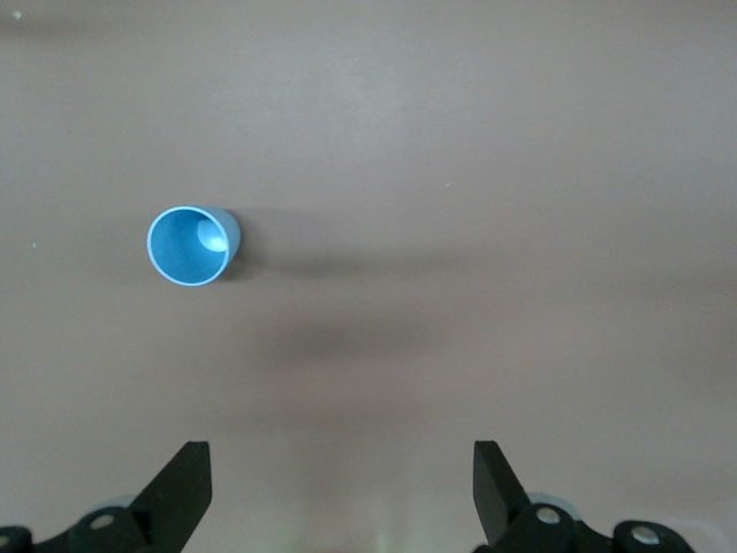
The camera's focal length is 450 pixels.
The forward offset of the blue cup from the gripper's fingertips along the gripper's axis is 13.4 inches.
Relative to my fingers, the blue cup is on my left.
Pointing the TCP at the blue cup means moving it in the image up.
